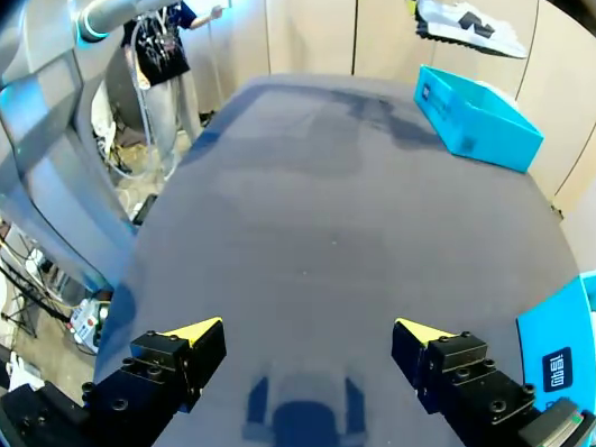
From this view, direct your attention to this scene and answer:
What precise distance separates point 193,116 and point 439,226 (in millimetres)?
1693

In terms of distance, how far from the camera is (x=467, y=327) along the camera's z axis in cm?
23.4

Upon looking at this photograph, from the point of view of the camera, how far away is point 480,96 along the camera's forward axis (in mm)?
597

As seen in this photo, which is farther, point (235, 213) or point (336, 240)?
point (235, 213)

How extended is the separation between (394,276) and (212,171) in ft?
1.27

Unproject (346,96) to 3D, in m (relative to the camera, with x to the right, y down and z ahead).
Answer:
(0.152, -0.420, 0.683)

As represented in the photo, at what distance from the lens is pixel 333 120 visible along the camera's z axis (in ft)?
1.85

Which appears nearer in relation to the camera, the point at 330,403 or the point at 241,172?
the point at 330,403

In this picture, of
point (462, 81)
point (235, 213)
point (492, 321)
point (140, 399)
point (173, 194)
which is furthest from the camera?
point (462, 81)

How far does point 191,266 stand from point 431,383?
1.082 feet

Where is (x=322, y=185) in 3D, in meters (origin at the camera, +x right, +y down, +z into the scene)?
(0.043, -0.066, 0.407)

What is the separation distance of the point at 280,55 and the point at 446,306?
213.7 centimetres

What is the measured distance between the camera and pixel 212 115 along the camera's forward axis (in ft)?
7.22

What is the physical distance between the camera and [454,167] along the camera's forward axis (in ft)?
1.45

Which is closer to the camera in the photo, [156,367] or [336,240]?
[156,367]

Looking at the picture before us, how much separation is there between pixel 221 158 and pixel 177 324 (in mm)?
346

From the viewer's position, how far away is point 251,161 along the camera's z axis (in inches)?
18.30

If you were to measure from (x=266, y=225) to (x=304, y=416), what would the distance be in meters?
0.27

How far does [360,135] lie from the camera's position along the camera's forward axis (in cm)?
51.5

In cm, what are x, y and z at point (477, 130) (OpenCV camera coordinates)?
(41.6, -22.7, 40.6)

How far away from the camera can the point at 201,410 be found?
0.636 feet

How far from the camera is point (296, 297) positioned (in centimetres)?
28.5

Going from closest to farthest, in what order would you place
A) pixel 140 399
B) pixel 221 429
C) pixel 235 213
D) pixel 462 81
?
1. pixel 140 399
2. pixel 221 429
3. pixel 235 213
4. pixel 462 81
